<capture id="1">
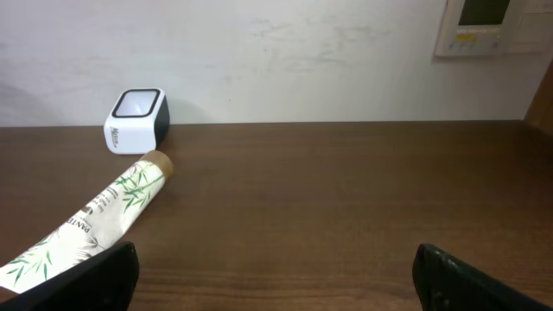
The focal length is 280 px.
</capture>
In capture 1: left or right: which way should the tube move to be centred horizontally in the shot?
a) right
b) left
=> a
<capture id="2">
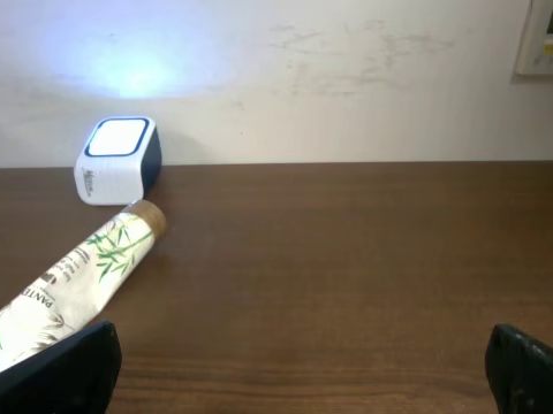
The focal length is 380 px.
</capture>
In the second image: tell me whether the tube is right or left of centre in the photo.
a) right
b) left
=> b
